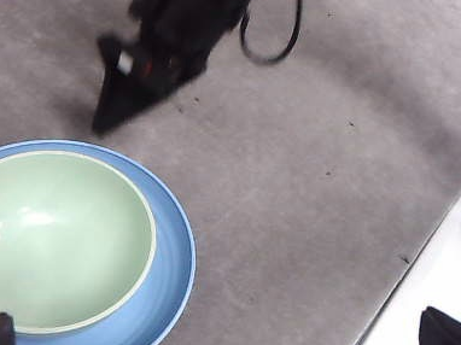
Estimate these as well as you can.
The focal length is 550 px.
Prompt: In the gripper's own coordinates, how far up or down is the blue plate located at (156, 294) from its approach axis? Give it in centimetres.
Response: Move the gripper 11.2 centimetres down.

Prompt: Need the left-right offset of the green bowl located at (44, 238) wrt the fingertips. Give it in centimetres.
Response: I'd say 11.9 centimetres left.

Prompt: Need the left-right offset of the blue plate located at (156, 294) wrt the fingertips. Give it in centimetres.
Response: I'd say 4.1 centimetres left.

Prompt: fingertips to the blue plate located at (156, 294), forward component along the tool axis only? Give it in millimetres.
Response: Looks like 199 millimetres.

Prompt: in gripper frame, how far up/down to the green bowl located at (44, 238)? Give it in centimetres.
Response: It's 8.7 centimetres down.

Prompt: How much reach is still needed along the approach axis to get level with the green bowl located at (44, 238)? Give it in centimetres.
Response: Something like 23.1 centimetres.

